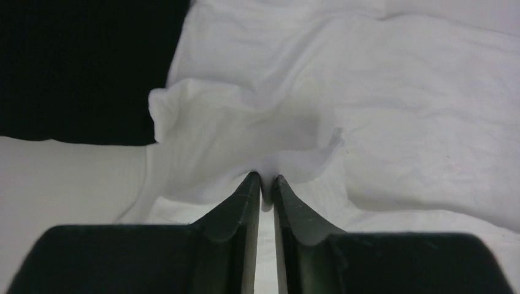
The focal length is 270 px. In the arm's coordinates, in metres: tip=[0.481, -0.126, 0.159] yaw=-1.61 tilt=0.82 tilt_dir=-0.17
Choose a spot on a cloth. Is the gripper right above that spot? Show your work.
Cloth: pixel (246, 141)
Going straight down, the gripper lands at: (246, 157)
Error right in the picture ≈ -0.001 m
Error up in the picture ≈ 0.018 m
Picture right, in the arm's axes = (cos(yaw), sin(yaw)) = (cos(-1.61), sin(-1.61)) = (-0.039, -0.999)
Picture up, in the arm's axes = (-sin(yaw), cos(yaw)) = (0.999, -0.039)
Move = error right * picture right + error up * picture up = -0.001 * (-0.039, -0.999) + 0.018 * (0.999, -0.039) = (0.018, 0.000) m
Goal = tip + move = (0.481, -0.126) + (0.018, 0.000) = (0.499, -0.126) m
Length of the move = sqrt(0.018^2 + 0.000^2) = 0.018 m
Lined up (within 0.02 m)? 0.018 < 0.02, so yes
